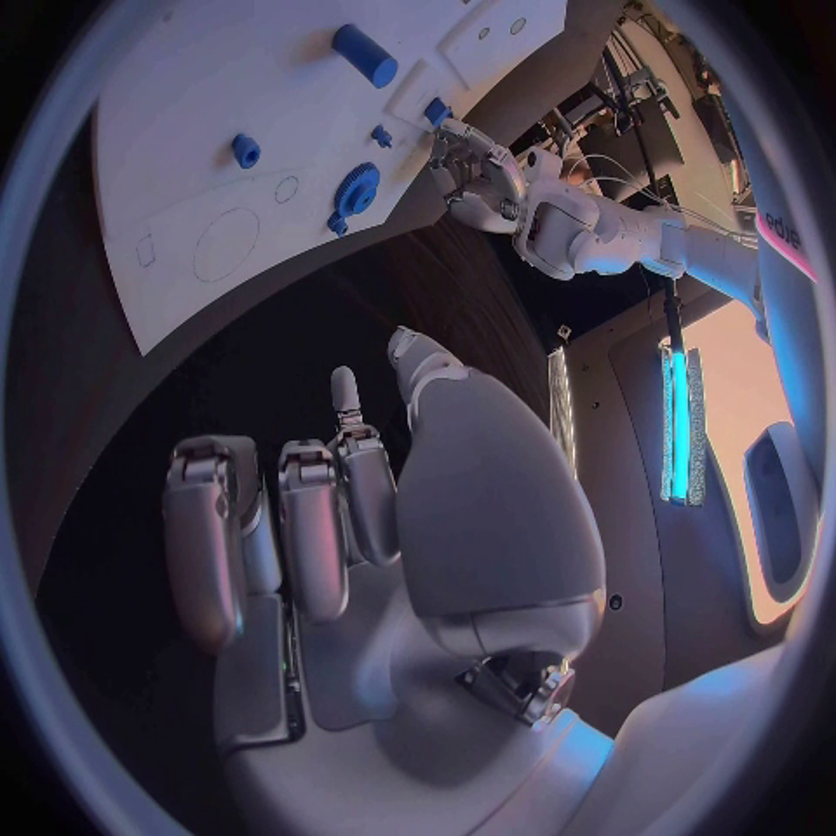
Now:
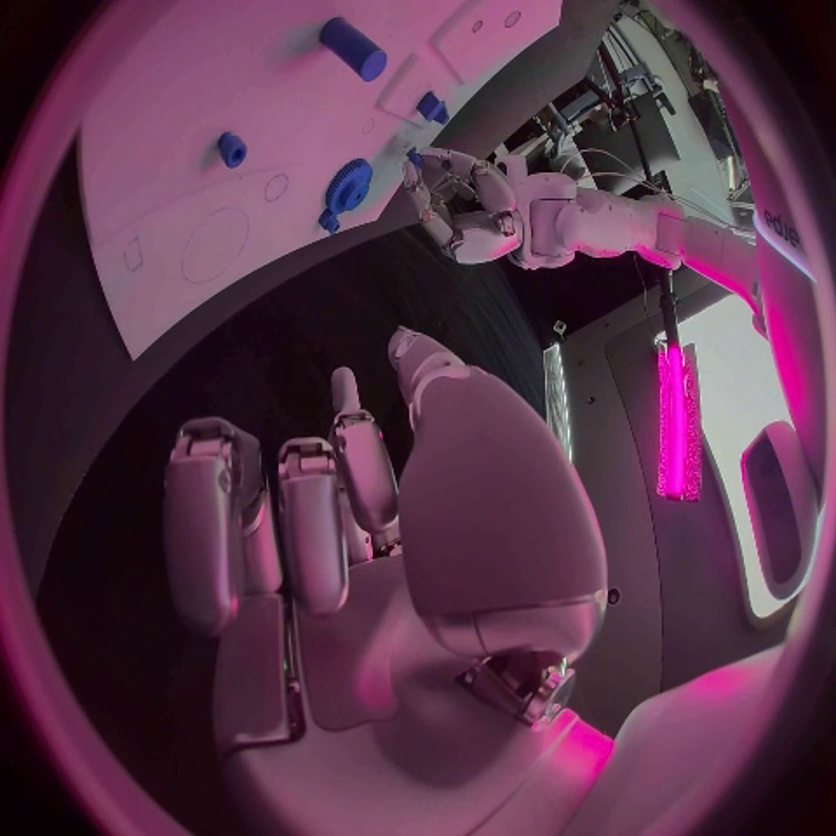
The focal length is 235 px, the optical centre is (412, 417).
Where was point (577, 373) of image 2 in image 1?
[581, 378]
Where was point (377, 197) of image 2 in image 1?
[384, 201]
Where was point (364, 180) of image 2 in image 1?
[372, 184]
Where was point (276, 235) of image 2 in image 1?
[285, 237]
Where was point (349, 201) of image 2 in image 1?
[357, 204]
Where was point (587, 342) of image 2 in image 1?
[592, 347]
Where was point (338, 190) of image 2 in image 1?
[347, 194]
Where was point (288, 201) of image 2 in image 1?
[298, 203]
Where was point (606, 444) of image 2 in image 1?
[610, 450]
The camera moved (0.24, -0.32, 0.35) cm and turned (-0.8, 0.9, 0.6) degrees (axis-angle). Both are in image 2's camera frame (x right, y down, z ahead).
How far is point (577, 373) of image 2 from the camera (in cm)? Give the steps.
Match in image 1: (581, 378)
Lens distortion: too large to triangulate
Depth by eye ≈ 197.6 cm
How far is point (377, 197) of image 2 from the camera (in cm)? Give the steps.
Match in image 1: (384, 201)
Lens distortion: too large to triangulate
Depth by eye ≈ 30.7 cm
